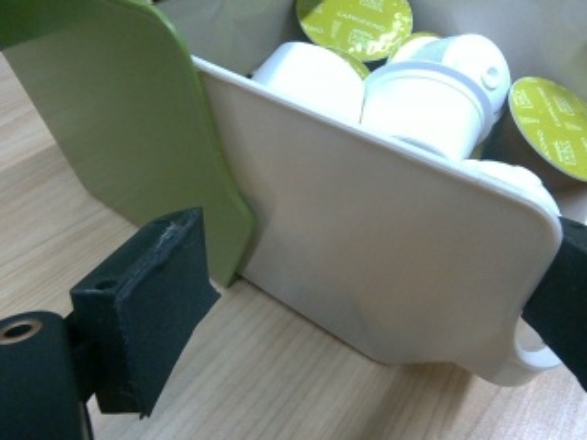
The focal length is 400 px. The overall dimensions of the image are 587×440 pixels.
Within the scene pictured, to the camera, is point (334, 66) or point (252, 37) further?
point (252, 37)

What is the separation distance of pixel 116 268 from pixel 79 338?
0.50 inches

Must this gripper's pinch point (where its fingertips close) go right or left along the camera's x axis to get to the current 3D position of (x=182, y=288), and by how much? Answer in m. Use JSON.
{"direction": "left", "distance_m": 0.042}

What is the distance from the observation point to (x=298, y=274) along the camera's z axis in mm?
153

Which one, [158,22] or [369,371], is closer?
[158,22]

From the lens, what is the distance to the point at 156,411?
16.1 cm

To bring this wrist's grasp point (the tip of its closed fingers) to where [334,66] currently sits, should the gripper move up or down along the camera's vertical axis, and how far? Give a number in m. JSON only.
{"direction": "up", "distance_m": 0.066}

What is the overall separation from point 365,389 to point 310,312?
3.8cm

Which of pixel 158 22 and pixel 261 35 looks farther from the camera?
pixel 261 35

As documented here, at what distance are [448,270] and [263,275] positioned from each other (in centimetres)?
10.3

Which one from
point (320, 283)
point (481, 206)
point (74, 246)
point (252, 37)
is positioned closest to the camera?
point (481, 206)

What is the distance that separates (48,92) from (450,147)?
0.171m

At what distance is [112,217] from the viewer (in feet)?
0.769

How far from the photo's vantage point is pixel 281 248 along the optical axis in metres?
0.147

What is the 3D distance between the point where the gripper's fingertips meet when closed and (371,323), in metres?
0.039

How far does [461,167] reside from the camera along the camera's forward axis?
0.231 feet

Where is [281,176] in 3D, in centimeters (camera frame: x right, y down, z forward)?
(-0.3, -1.1, 10.2)

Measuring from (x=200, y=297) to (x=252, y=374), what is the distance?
84 millimetres

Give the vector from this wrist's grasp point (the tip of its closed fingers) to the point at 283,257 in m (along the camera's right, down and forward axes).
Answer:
(-0.022, 0.007, 0.040)

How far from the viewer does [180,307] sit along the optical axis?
0.087 m

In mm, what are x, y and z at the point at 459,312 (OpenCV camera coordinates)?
(40, 22, 93)

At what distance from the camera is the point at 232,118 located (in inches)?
4.51

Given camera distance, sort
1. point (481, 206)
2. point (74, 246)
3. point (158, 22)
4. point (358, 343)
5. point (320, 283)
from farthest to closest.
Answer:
point (74, 246) > point (358, 343) > point (320, 283) > point (158, 22) > point (481, 206)

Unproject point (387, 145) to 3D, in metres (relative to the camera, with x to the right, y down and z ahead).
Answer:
(0.018, -0.014, 0.076)

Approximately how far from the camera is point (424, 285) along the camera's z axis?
0.095 m

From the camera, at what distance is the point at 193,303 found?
0.093m

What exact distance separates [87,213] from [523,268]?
0.231 metres
